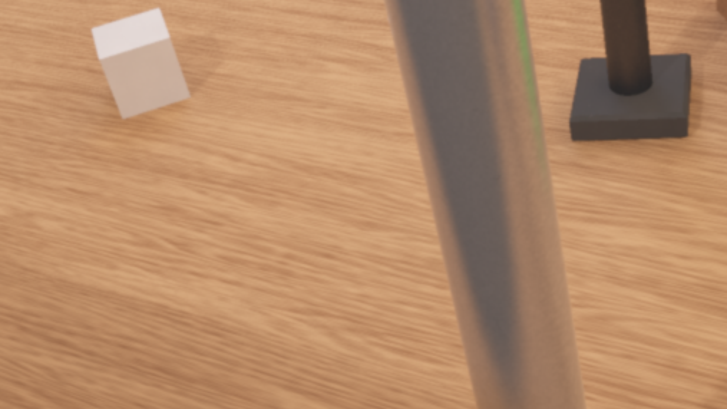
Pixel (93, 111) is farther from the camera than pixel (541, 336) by 415 millimeters.
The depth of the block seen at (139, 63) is 695 millimeters.
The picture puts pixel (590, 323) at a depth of 504 millimeters.
